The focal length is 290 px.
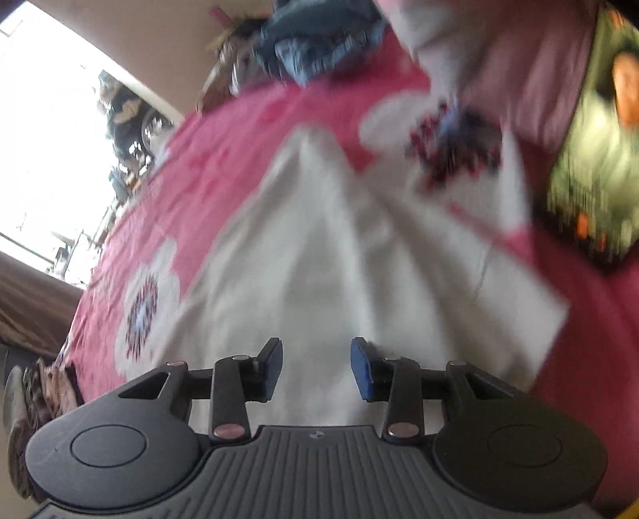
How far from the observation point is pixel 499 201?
175 millimetres

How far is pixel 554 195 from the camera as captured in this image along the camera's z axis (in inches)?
5.49

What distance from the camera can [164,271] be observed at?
0.41m

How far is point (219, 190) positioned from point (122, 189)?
2.09 m

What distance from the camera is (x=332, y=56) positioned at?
0.31 meters

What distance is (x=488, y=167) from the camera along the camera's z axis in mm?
190

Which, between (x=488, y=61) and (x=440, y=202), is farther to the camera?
(x=440, y=202)

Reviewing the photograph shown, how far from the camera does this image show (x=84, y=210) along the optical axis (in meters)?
2.42

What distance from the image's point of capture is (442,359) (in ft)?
0.43

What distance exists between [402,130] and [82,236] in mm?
2326

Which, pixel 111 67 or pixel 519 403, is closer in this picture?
pixel 519 403

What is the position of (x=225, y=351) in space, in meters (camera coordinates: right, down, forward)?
(-0.079, 0.065, 0.240)

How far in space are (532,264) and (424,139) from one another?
0.505 ft

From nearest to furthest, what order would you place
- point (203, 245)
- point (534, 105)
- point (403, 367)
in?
1. point (403, 367)
2. point (534, 105)
3. point (203, 245)

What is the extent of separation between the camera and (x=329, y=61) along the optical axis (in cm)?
31.5

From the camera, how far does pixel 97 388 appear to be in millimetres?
441

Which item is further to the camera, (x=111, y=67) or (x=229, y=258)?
(x=111, y=67)

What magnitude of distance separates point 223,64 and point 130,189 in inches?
74.08

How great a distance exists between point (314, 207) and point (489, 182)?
137 mm

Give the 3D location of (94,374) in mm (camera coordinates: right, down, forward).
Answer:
(-474, 211, 473)

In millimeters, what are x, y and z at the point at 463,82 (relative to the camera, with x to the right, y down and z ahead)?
(97, -129, 151)

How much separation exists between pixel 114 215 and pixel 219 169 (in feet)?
9.93

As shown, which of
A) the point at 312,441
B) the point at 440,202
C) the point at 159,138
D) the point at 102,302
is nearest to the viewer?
the point at 312,441
